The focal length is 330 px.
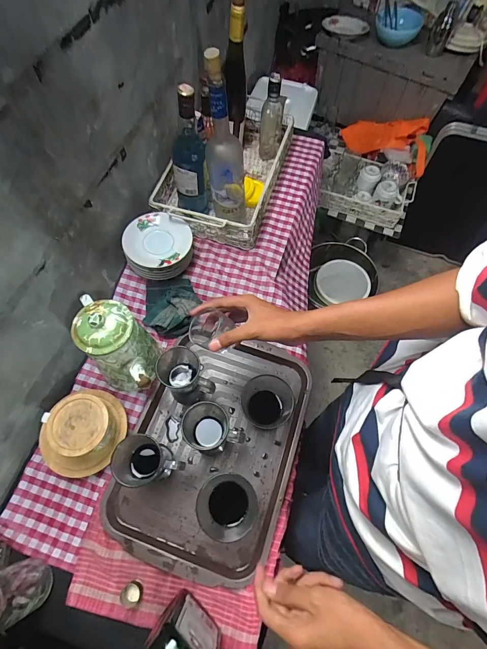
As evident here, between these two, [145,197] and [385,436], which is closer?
[385,436]

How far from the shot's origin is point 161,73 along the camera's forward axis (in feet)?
2.276

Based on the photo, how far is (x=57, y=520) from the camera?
1.938 ft

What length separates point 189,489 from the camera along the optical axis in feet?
1.997

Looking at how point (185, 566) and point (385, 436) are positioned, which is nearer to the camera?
point (385, 436)

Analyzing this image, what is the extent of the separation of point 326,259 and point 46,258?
1.091 m

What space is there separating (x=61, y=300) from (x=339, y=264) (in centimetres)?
109.4

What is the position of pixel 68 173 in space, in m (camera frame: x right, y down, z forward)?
(-0.283, -0.245, 0.530)

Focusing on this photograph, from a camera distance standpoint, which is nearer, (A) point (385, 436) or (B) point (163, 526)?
(A) point (385, 436)

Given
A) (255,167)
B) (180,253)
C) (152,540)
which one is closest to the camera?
(152,540)

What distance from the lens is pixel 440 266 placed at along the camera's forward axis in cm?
181.4

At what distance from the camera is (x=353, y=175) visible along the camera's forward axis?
1.274 metres

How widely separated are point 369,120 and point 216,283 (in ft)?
4.120

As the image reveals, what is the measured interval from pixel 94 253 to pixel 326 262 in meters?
0.974

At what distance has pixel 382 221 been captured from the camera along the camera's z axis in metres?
1.299

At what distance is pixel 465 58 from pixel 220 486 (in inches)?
70.89

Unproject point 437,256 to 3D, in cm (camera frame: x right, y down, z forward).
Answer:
(105.8, -37.2, 177.8)

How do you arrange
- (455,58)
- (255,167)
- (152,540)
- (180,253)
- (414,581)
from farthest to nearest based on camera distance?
1. (455,58)
2. (255,167)
3. (180,253)
4. (152,540)
5. (414,581)

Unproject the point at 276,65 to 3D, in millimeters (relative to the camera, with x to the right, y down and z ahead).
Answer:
(140, -1089, 1375)

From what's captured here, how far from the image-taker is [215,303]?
46.8 cm

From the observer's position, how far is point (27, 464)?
0.620m

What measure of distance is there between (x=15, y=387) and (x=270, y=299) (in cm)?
51.8

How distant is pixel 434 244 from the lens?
1722 millimetres
